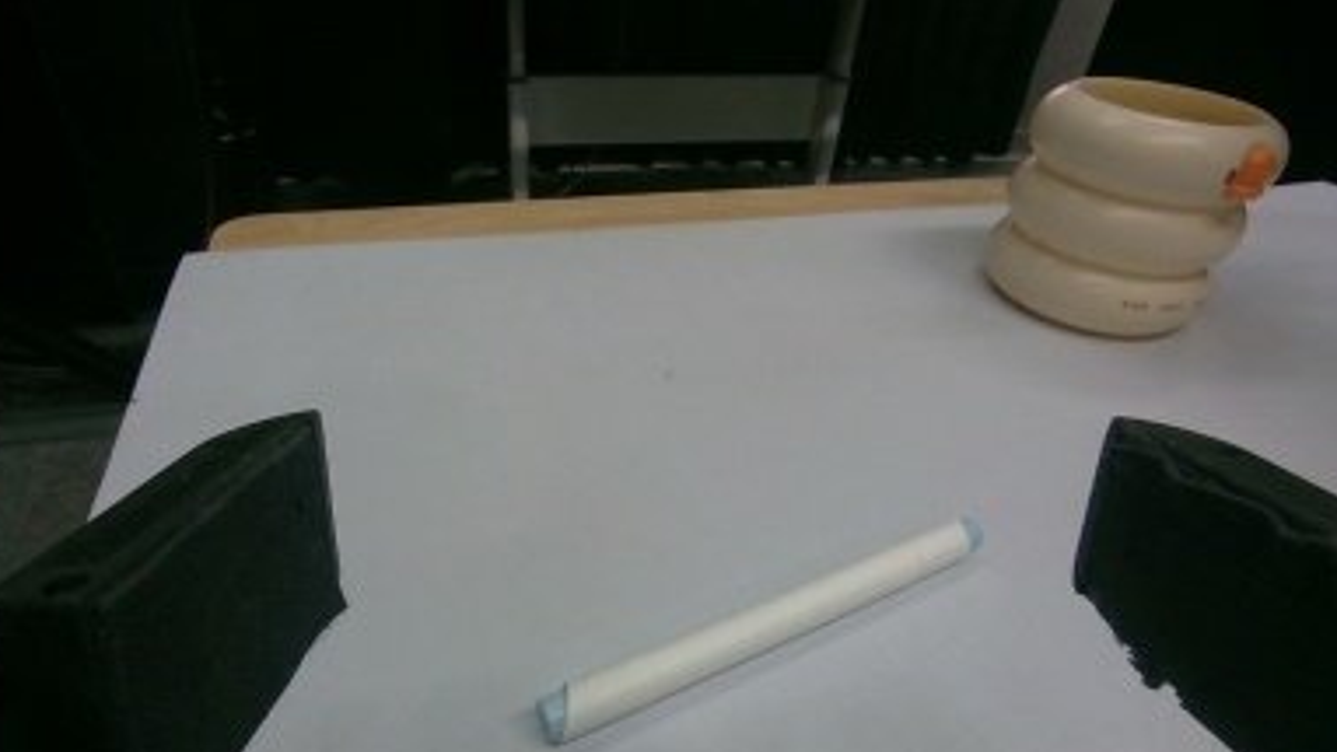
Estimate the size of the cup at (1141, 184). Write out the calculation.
Actual size ≈ 12.7 cm
Endpoints: (1088, 331), (1178, 85)
Apparent size = sqrt((1178 - 1088)^2 + (331 - 85)^2) = 262 px
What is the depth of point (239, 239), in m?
0.44
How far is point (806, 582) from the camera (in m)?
0.23
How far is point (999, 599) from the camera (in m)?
0.23
